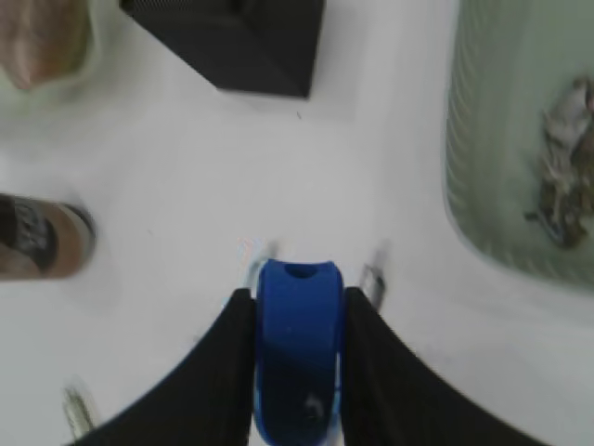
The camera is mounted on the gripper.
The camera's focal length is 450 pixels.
When you look at this photo, can you tell me which of the two, the blue pencil sharpener at (297,348) or point (228,60), is positioned farther away from the camera that took it?
Answer: It would be point (228,60).
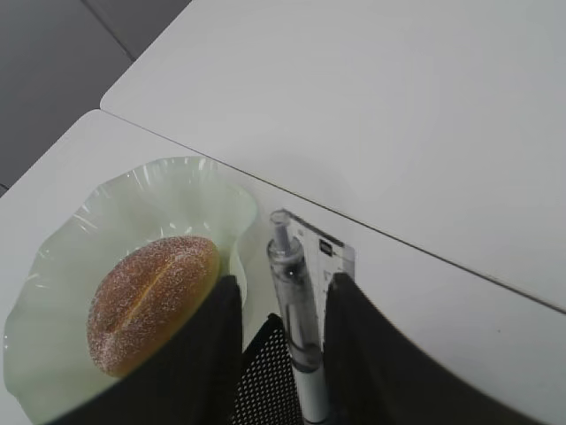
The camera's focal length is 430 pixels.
When you look at this photo, can you tell me which of the two, point (62,129) or point (141,117), is positioned farther away from the camera that took it?
Answer: It would be point (62,129).
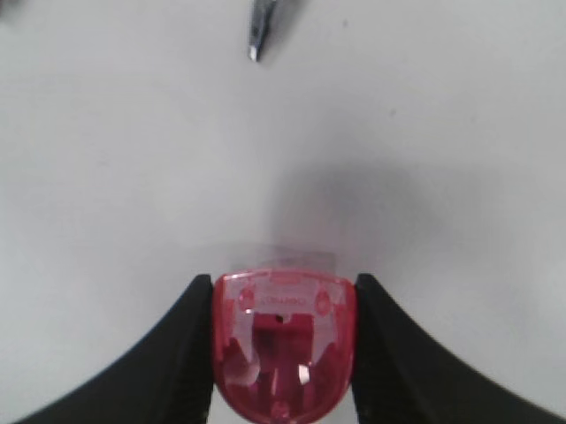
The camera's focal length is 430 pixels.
When you look at this photo, can you tell me which of the two, point (341,56) or the red pencil sharpener at (283,339), is positioned farther away from the camera that took it?
Answer: It would be point (341,56).
